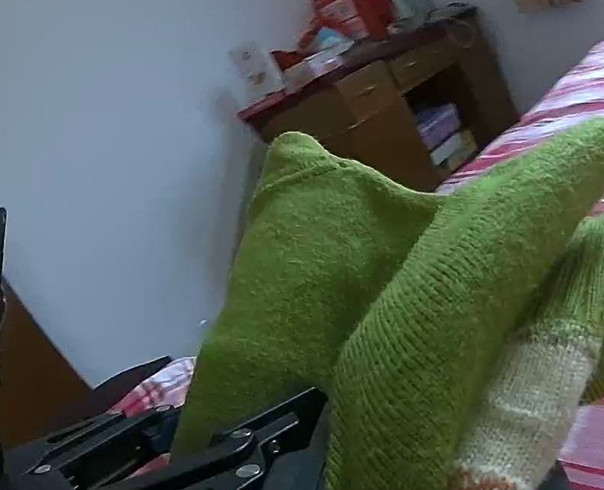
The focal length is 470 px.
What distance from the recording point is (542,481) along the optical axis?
0.236 feet

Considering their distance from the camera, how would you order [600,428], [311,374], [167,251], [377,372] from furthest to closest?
[167,251], [600,428], [311,374], [377,372]

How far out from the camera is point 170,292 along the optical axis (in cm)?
183.3

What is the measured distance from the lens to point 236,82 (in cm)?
201.5

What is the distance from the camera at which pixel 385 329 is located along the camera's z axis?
8.7 centimetres

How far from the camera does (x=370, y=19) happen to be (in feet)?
6.886

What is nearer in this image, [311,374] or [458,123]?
[311,374]

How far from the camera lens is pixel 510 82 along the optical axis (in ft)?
7.173

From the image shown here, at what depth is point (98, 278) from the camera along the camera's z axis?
167.3 centimetres

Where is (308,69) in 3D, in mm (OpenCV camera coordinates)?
(1, -625, 1587)

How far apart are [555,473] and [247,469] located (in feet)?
0.242

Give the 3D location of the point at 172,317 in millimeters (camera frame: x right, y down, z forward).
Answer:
(-533, 278, 1829)

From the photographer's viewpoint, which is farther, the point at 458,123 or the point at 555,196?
the point at 458,123

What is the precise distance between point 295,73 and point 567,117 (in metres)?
1.273

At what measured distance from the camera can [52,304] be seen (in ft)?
5.123

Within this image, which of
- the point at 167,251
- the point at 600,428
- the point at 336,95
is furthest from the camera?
the point at 167,251

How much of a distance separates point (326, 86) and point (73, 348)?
1.330 meters

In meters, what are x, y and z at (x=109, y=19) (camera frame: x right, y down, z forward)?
(-0.861, -0.949, 1.693)

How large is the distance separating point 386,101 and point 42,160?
4.395 ft

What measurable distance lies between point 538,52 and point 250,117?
142.5 centimetres

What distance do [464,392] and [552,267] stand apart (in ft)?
0.127

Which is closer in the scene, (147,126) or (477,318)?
(477,318)

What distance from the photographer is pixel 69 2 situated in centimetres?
158.9
